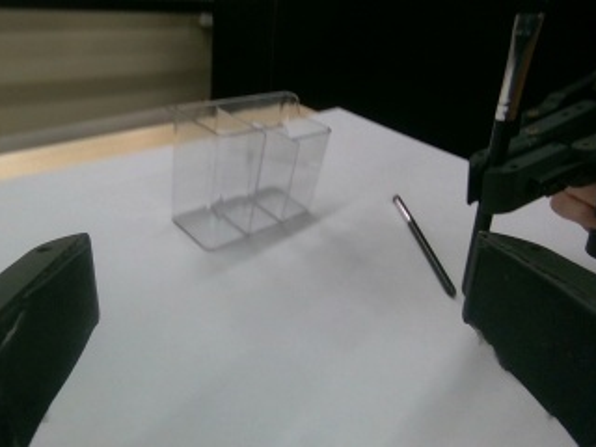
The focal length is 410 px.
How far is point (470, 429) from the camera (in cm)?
22.5
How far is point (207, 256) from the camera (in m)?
0.323
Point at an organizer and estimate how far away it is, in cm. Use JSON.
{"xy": [250, 144], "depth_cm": 29.3}
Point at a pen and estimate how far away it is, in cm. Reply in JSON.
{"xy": [431, 256], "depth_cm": 35.4}
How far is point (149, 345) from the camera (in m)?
0.246
